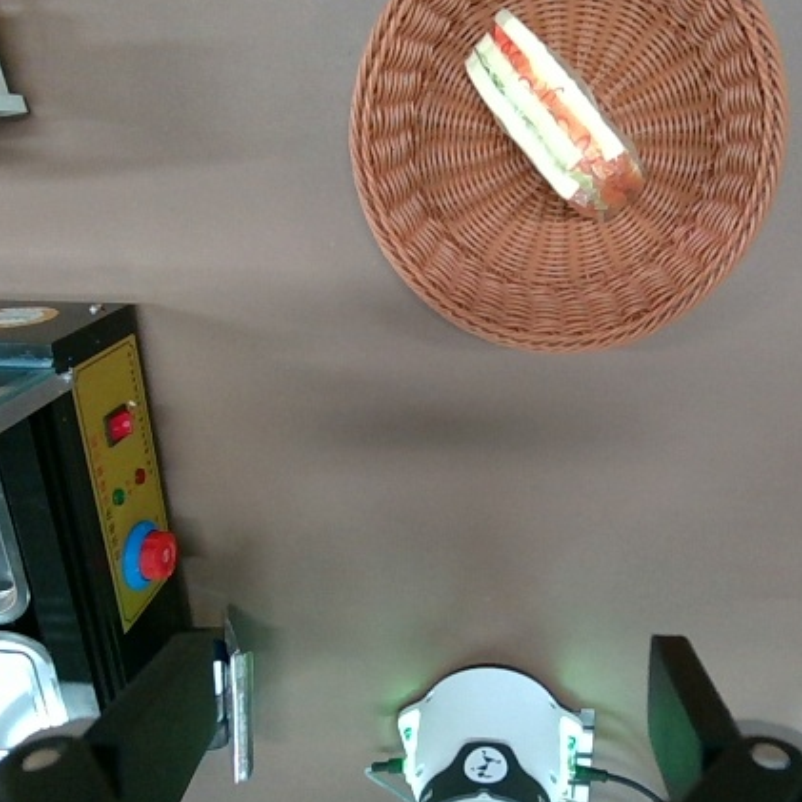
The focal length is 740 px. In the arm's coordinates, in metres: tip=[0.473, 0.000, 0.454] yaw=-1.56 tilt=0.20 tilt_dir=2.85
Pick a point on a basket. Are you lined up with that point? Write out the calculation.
Basket: at (450, 267)
Where the gripper would land: (507, 279)
Error right in the picture: about -0.043 m
Error up in the picture: about 0.011 m
Picture right, in the arm's axes = (cos(yaw), sin(yaw)) = (cos(-1.56), sin(-1.56)) = (0.011, -1.000)
Picture up, in the arm's axes = (-sin(yaw), cos(yaw)) = (1.000, 0.011)
Move = error right * picture right + error up * picture up = -0.043 * (0.011, -1.000) + 0.011 * (1.000, 0.011) = (0.011, 0.043) m
Goal = tip + move = (0.473, 0.000) + (0.011, 0.043) = (0.484, 0.043) m
Length of the move = sqrt(0.011^2 + 0.043^2) = 0.044 m
Lined up (within 0.02 m)? 0.044 >= 0.02, so no
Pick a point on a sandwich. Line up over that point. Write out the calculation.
Sandwich: at (557, 117)
Where the gripper would land: (507, 279)
Error right in the picture: about 0.033 m
Error up in the picture: about 0.116 m
Picture right, in the arm's axes = (cos(yaw), sin(yaw)) = (cos(-1.56), sin(-1.56)) = (0.011, -1.000)
Picture up, in the arm's axes = (-sin(yaw), cos(yaw)) = (1.000, 0.011)
Move = error right * picture right + error up * picture up = 0.033 * (0.011, -1.000) + 0.116 * (1.000, 0.011) = (0.116, -0.032) m
Goal = tip + move = (0.473, 0.000) + (0.116, -0.032) = (0.589, -0.032) m
Length of the move = sqrt(0.116^2 + (-0.032)^2) = 0.120 m
Already lined up (within 0.02 m)? 0.120 >= 0.02, so no
